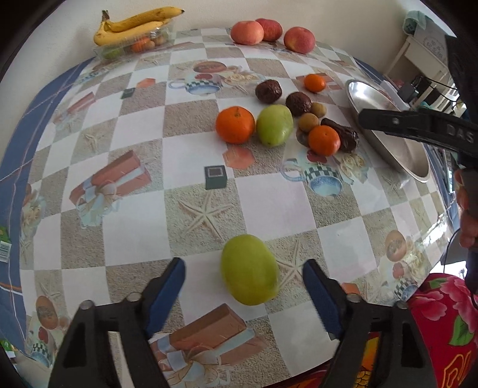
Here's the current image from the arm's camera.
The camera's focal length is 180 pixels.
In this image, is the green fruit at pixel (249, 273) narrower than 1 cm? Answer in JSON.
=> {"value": false}
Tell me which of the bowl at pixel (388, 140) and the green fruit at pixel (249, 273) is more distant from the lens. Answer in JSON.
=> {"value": "bowl"}
